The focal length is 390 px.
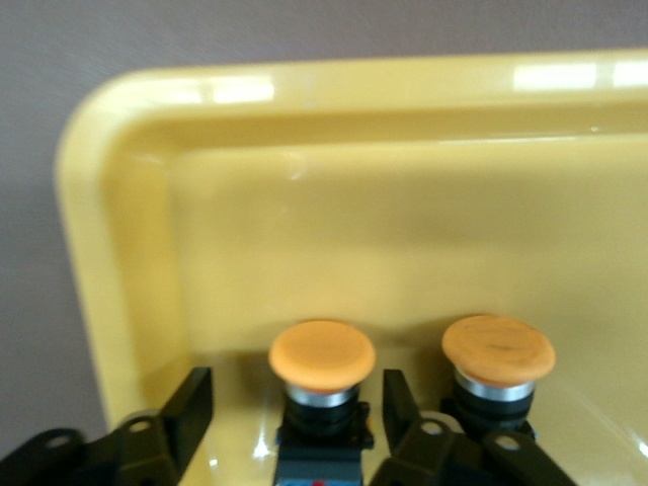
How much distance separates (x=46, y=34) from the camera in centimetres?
13.9

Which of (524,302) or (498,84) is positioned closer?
(498,84)

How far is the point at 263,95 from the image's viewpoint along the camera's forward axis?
0.12 m

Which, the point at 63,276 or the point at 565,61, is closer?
the point at 565,61

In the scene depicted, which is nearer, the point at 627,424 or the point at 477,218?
the point at 477,218

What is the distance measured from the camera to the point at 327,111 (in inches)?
4.83

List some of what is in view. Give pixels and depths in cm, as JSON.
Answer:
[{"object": "orange-yellow cap", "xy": [322, 356], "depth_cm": 14.4}, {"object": "tray floor", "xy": [305, 233], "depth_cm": 15.8}]

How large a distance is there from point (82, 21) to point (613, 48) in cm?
19.0

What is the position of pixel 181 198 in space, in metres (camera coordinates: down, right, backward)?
(-0.018, -0.057, -0.154)

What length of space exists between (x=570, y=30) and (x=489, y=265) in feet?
0.30

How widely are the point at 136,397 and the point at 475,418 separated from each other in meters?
0.13

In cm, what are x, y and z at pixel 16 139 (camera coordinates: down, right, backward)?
(-4.0, -11.8, -14.8)

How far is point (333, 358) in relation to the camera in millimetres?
143

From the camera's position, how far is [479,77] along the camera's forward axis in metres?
0.12

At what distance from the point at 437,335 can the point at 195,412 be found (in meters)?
0.10

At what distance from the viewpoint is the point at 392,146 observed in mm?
149

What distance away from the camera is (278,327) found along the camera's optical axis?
0.552 feet

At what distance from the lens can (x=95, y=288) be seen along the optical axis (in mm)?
131
